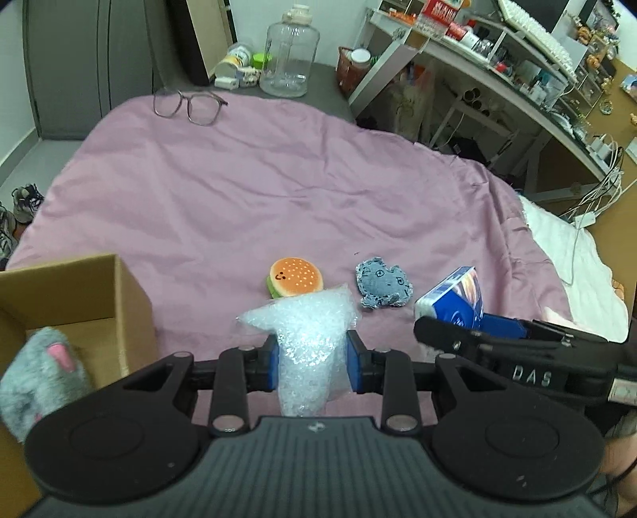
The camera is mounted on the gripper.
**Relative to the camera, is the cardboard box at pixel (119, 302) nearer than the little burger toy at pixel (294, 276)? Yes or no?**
Yes.

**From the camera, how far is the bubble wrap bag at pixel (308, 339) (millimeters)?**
About 135 millimeters.

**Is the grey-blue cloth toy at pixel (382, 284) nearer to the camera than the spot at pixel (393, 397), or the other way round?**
The spot at pixel (393, 397).

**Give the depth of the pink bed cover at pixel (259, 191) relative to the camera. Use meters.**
About 0.365 meters.

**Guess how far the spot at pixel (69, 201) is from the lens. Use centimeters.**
About 27.4 centimeters.

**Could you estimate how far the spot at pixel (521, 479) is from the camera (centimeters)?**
About 3.4 centimeters.

